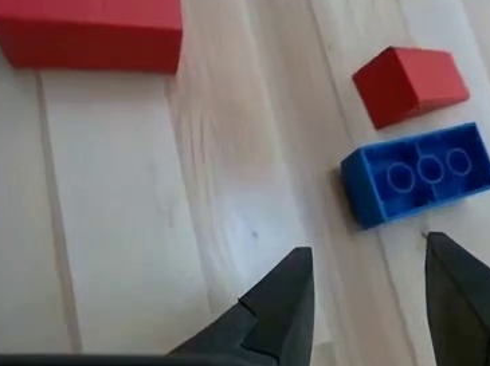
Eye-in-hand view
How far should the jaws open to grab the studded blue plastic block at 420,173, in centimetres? My estimate is 3.1 cm.
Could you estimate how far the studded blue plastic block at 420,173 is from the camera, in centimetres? I'd estimate 18.4 cm.
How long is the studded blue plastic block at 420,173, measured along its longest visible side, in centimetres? Roughly 6.7 cm at its longest.
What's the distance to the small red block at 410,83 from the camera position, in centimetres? It's 19.1 cm away.
